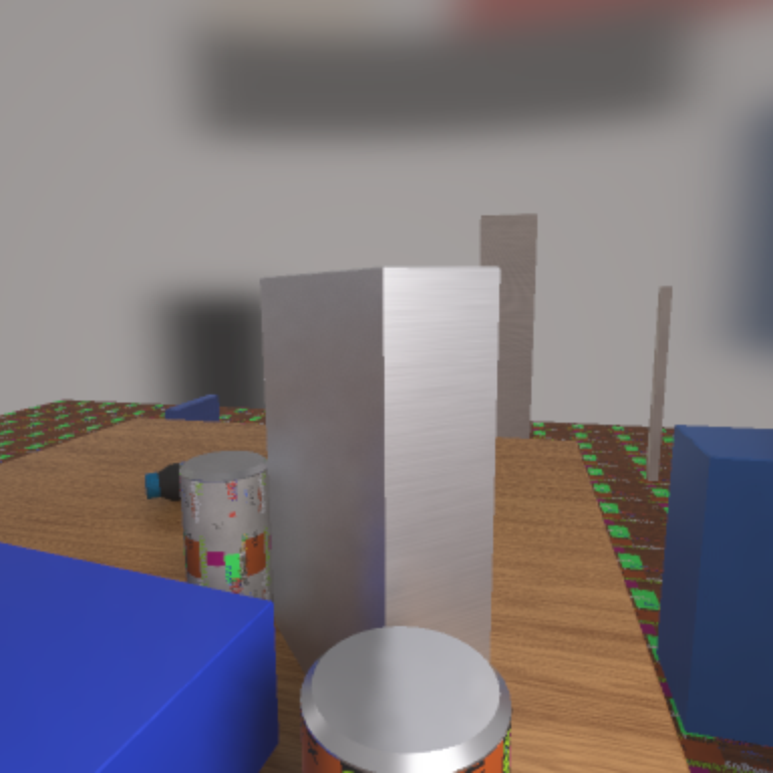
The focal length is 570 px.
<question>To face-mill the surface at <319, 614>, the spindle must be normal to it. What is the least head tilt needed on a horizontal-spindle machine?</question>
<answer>0 degrees.</answer>
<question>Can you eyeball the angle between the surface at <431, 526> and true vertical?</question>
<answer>0 degrees.</answer>
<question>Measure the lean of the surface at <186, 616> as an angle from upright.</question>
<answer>90 degrees.</answer>
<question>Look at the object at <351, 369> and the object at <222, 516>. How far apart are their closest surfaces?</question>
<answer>5 millimeters.</answer>
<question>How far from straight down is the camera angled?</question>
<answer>80 degrees.</answer>
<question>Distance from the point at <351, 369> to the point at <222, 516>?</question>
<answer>191 millimeters.</answer>
